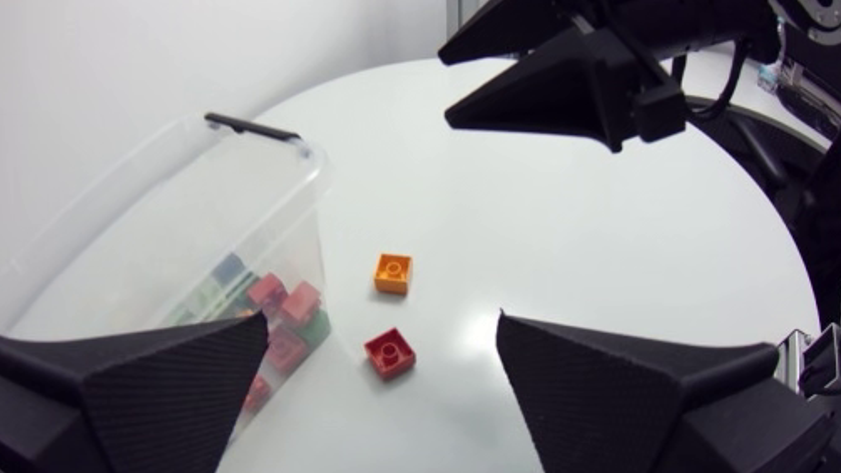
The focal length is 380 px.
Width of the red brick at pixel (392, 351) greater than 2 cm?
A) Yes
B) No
A

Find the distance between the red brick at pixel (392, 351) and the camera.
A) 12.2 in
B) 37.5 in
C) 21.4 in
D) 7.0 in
A

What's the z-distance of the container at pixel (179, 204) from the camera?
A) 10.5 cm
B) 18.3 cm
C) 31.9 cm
C

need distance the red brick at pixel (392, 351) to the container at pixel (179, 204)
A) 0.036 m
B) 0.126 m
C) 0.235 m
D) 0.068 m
C

